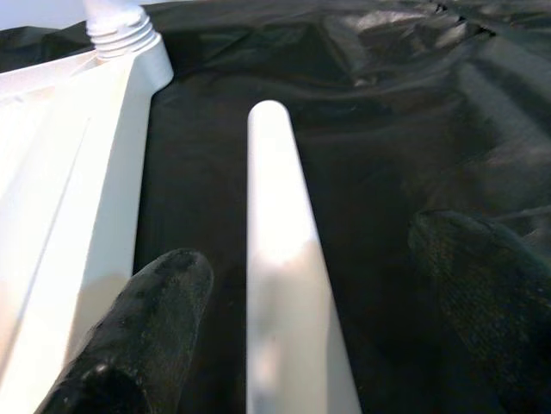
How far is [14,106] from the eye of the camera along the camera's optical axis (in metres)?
0.275

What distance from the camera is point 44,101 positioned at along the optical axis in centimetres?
26.9

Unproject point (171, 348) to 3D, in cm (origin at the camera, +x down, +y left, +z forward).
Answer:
(3.0, 2.1, 7.1)

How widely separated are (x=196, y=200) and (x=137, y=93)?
0.340 ft

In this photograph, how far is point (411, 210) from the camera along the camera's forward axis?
0.572 feet

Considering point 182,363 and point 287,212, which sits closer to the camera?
point 182,363

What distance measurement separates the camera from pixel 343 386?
105mm

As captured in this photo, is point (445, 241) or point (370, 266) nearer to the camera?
point (445, 241)

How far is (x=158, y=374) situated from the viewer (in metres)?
0.065

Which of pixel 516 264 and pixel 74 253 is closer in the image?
pixel 516 264

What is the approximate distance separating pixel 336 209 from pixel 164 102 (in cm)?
18.1

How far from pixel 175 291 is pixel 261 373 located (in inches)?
1.83

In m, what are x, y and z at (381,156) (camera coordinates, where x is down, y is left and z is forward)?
(-0.027, -0.062, 0.206)

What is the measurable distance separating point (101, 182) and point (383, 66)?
0.227 metres

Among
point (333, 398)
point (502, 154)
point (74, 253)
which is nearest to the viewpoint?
point (333, 398)

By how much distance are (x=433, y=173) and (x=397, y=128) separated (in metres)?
0.047

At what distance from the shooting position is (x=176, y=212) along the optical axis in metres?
0.191

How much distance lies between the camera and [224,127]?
250 mm

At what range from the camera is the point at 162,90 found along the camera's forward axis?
0.293m

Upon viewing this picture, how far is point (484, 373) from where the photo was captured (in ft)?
0.239

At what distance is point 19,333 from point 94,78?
7.70 inches

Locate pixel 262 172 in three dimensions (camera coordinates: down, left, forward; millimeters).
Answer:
(-14, 7, 167)

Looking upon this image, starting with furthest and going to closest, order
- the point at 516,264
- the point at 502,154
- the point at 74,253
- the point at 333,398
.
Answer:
the point at 502,154, the point at 74,253, the point at 333,398, the point at 516,264
